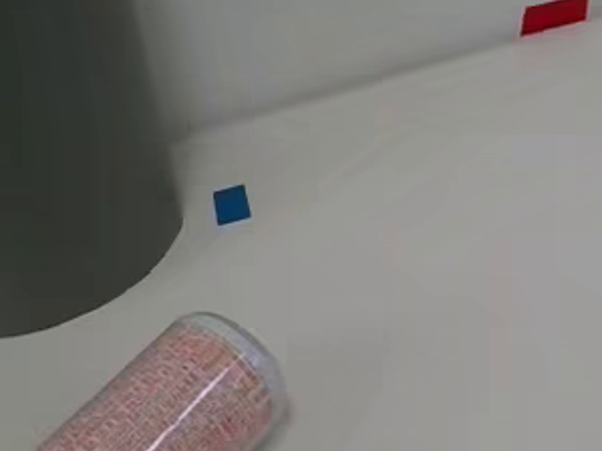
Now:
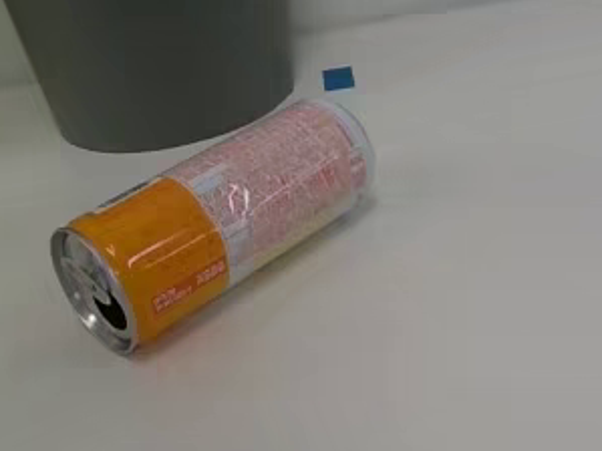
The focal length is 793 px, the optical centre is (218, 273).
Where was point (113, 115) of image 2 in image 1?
out of view
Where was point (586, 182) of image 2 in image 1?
[525, 361]
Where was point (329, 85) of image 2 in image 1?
[222, 216]
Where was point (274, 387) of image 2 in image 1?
out of view
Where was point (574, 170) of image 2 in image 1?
[509, 341]
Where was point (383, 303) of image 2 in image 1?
out of view
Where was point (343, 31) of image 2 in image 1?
[230, 129]
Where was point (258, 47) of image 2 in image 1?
[134, 199]
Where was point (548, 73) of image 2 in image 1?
[460, 185]
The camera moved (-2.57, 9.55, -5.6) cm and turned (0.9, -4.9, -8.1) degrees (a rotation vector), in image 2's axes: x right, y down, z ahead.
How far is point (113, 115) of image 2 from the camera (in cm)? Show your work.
Same point in image 1: out of view, so can't triangulate
Depth ≈ 44.9 cm
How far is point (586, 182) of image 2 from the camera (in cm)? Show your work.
Same point in image 1: (525, 361)
Lens distortion: small
Without the rotation = (525, 361) rotated by (-0.9, 4.9, 8.1) degrees = (589, 426)
Shift in y = 426 - 182 = 244 px
Pixels from centre = 426 - 273 = 153 px
Depth = (focal length * move down - pixels from centre * move ahead) / shift = (793 * 9.55 - 153 * (-5.6)) / 244 = (7573.15 - (-856.8)) / 244 = 8429.95 / 244 = 34.5 cm
